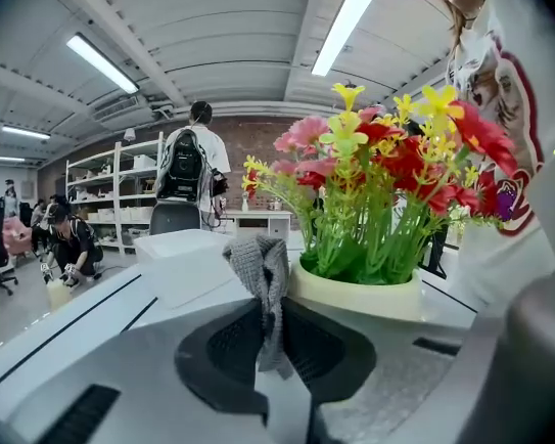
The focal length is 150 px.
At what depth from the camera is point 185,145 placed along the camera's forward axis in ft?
2.590

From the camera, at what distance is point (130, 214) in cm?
197.6

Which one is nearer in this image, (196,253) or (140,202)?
(196,253)

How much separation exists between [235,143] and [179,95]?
141.0 cm

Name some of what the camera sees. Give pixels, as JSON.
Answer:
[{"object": "grey knitted cloth", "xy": [265, 280]}, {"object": "flower pot", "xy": [358, 293]}]

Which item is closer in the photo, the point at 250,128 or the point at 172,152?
the point at 172,152

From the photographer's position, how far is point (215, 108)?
2.206 meters

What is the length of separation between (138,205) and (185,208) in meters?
2.775

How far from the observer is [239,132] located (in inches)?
101.95

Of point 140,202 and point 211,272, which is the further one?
point 140,202

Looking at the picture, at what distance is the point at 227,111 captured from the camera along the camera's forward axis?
2299 mm

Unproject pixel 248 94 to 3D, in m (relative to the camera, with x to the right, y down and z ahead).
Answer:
(-0.503, -2.375, 2.343)

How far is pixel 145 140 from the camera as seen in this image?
2359 mm

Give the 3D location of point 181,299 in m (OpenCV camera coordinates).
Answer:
(-0.118, 0.097, 0.159)

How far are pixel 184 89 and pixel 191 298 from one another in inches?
132.96

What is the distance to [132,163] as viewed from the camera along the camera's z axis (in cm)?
225.0

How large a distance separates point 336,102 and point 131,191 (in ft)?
14.947

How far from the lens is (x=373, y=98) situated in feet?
7.219
